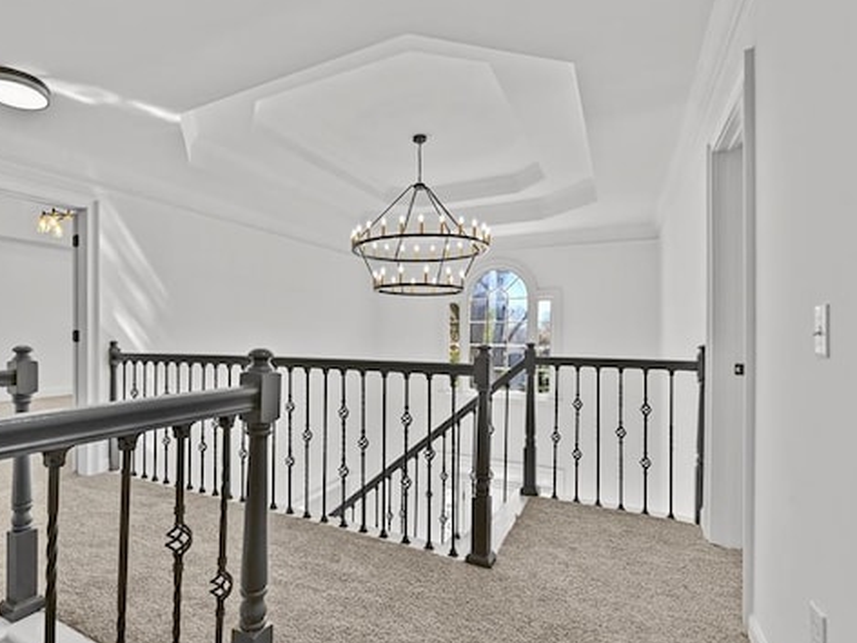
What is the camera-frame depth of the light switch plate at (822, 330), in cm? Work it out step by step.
Opposite edges: (821, 303), (821, 357)
Real span across the line of sight ≈ 13.0 cm
Apparent span = 357 - 303 = 54 px
Focal length ≈ 550 px
Depth = focal length * real span / apparent span = 550 * 13.0 / 54 = 132.4 cm
